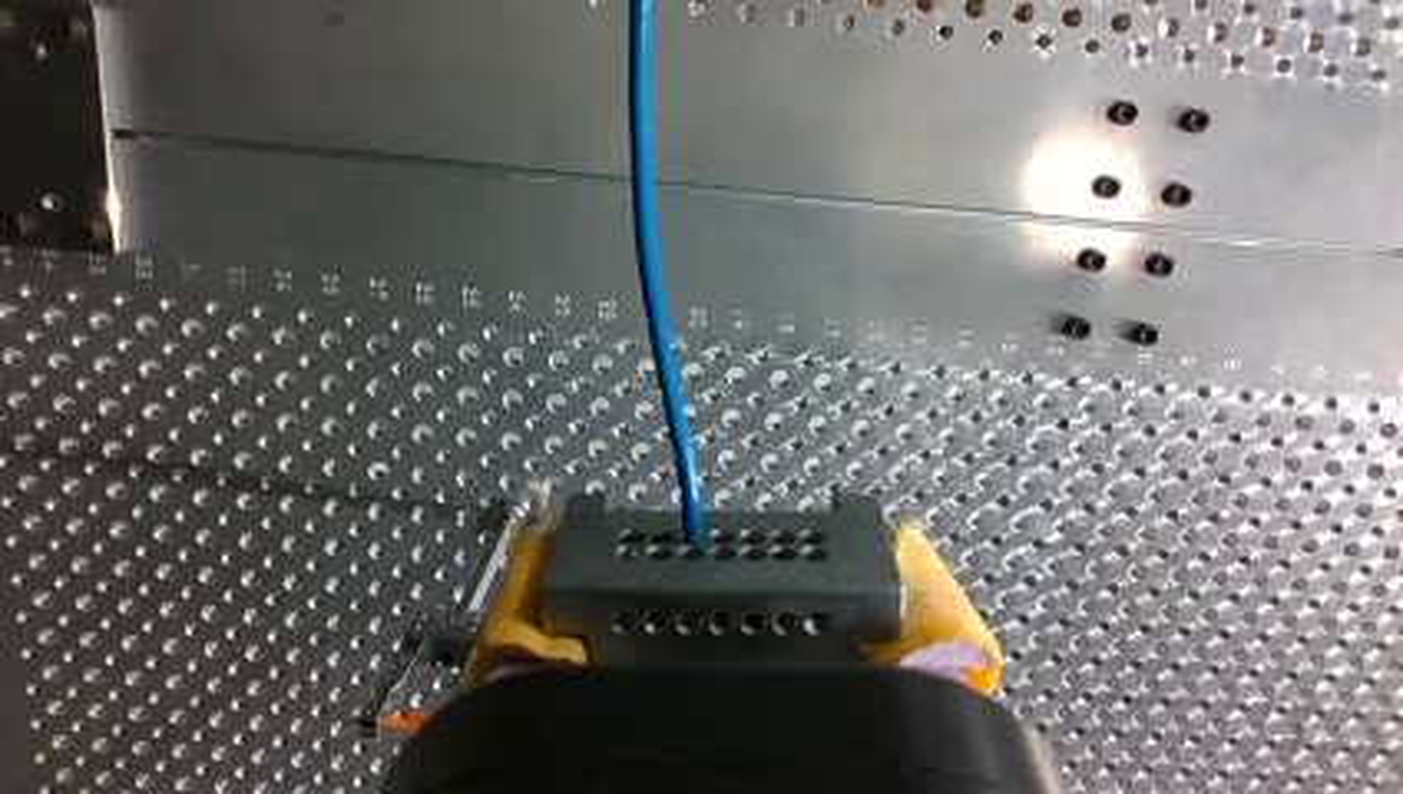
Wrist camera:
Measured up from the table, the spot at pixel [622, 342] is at 0.0 inches.
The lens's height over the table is 17.0 inches.
